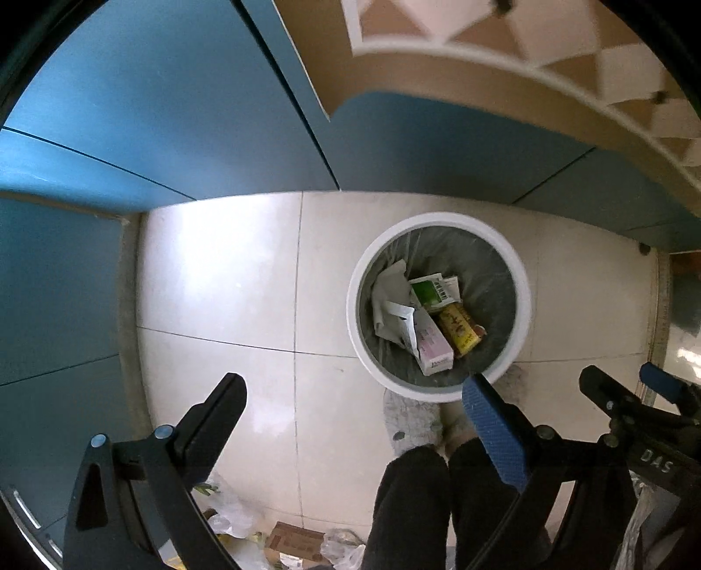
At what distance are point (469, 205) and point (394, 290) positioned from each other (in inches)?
11.62

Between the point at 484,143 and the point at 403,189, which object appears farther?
the point at 403,189

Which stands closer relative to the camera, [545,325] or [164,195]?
[164,195]

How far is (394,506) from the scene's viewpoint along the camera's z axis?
0.344 meters

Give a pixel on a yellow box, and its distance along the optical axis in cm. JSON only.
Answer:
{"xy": [460, 329], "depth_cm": 42.0}

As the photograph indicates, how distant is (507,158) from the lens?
268mm

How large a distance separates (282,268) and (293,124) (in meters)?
0.392

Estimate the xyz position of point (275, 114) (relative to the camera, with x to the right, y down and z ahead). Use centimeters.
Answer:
(-7.8, -18.7, 22.2)

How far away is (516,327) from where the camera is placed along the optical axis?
1.013 feet

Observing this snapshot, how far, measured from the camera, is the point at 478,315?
16.75 inches

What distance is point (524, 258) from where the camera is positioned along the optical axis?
53.2 centimetres

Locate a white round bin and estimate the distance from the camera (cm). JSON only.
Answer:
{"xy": [438, 219], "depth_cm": 31.5}

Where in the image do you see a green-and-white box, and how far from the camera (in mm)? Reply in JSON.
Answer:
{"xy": [432, 290], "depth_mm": 480}

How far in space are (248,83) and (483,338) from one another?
17.20 inches

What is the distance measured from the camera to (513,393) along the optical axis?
542 mm

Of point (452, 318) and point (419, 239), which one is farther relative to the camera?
point (452, 318)

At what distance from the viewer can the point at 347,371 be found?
60.3 cm

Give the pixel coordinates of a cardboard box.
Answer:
(294, 539)

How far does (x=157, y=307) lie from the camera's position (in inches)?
26.28

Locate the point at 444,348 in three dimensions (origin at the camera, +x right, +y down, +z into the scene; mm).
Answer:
(132, 75, 365)

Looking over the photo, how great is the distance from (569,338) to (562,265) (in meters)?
0.191

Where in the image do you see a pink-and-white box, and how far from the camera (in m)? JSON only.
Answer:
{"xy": [432, 347], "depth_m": 0.374}
